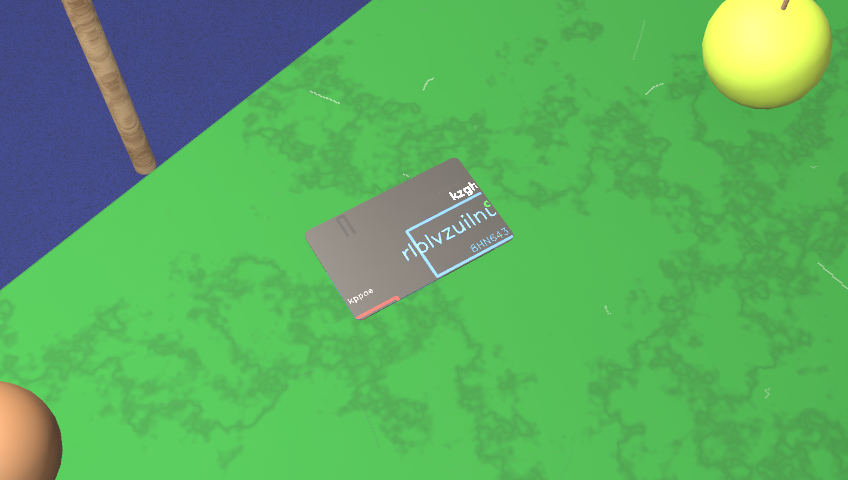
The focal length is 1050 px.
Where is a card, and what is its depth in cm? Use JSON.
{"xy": [407, 237], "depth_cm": 49.8}
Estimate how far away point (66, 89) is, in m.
1.401
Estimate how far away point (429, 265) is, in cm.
49.1
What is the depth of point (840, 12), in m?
0.568
